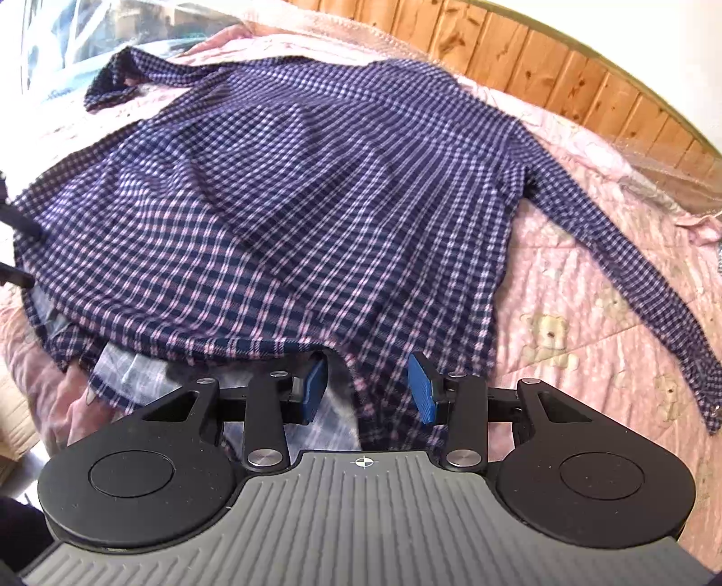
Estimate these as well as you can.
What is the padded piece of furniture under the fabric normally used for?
Sleeping or resting on

What's the distance to pixel [384, 364] from the camera position in cm? Roughly is fine. Format: JSON
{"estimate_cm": 19}

quick check: pixel [196, 125] or pixel [456, 45] closer to cam? Format: JSON
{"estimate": "pixel [196, 125]"}

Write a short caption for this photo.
Gripper reaching for a checked shirt on a bed

So is the wooden headboard seen at [564, 59] further from the camera than 100 centimetres, would you say? Format: JSON
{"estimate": false}

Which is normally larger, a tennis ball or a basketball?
A basketball is normally larger than a tennis ball.

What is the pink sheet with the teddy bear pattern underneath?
The pink sheet is under the dark checked garment.

